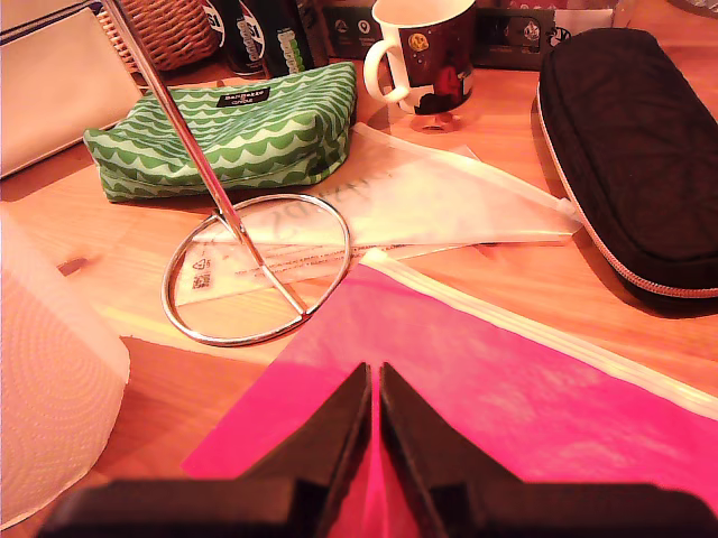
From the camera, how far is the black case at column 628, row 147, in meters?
0.303 m
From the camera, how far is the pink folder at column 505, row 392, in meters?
0.263 m
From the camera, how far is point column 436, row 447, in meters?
0.087 m
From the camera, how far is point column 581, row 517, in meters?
0.052 m
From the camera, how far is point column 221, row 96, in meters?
0.492 m
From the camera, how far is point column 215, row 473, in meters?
0.265 m
